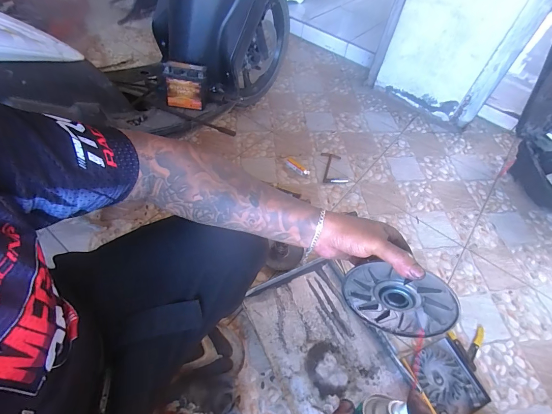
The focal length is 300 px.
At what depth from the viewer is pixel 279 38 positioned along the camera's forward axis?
1200mm

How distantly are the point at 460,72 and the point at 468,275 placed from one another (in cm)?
83.9

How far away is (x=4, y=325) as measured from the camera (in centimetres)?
22.4

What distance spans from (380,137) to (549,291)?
764 mm

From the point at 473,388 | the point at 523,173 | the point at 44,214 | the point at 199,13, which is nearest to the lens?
the point at 44,214

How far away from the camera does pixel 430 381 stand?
710mm

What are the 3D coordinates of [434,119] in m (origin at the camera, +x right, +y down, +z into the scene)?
(0.730, -0.404, 1.386)

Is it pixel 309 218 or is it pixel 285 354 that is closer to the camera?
pixel 309 218

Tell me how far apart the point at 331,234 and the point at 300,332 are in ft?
1.612

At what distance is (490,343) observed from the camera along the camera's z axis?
0.795 metres

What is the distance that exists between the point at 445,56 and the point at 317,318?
3.782ft

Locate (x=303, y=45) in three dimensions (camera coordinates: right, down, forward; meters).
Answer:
(0.157, -0.910, 1.691)

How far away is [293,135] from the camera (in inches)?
48.56

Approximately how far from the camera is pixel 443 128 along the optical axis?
1358 millimetres

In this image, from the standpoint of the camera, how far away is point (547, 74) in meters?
0.942

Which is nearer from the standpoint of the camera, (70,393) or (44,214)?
(44,214)

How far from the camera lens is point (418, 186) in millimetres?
1120

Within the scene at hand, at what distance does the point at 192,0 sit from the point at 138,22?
0.938 meters

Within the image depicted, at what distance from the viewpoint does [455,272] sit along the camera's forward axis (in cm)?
91.8

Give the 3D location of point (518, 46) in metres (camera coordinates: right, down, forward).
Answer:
(0.871, -0.576, 1.082)

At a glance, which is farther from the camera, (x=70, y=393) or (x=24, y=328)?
(x=70, y=393)

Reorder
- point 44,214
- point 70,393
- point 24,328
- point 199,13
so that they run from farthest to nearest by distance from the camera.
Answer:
point 199,13
point 70,393
point 44,214
point 24,328

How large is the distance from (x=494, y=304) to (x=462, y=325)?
0.138 meters
